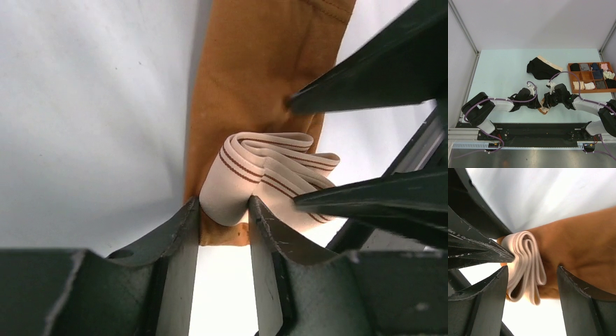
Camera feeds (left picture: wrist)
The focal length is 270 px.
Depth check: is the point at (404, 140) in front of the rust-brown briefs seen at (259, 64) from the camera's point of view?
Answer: No
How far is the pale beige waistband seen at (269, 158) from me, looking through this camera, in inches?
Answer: About 5.5 inches
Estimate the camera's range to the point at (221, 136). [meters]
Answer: About 0.146 meters
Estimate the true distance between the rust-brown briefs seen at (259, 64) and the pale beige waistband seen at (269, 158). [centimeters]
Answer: About 5.1 centimeters
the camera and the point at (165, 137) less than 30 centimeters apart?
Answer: Yes
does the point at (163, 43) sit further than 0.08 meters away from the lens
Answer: Yes
